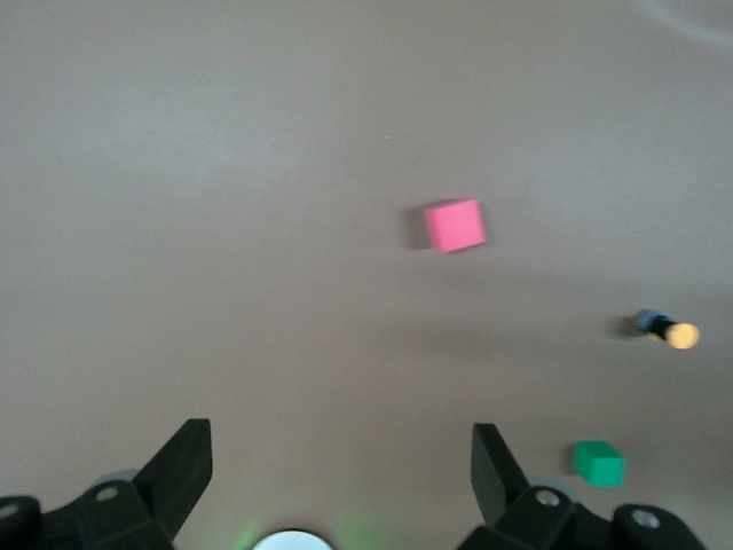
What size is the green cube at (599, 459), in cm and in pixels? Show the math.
Actual size ≈ 6.9 cm
Edges: (599, 441), (599, 486)
Apparent size = 486 - 441 = 45 px
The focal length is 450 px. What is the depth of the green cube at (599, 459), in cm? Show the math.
Depth = focal length · actual size / apparent size = 450 · 6.9 / 45 = 69.0 cm
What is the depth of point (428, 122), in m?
0.62
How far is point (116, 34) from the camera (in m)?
0.58
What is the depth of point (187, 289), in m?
0.65
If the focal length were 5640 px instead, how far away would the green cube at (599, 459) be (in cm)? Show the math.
Depth = focal length · actual size / apparent size = 5640 · 6.9 / 45 = 864.8 cm
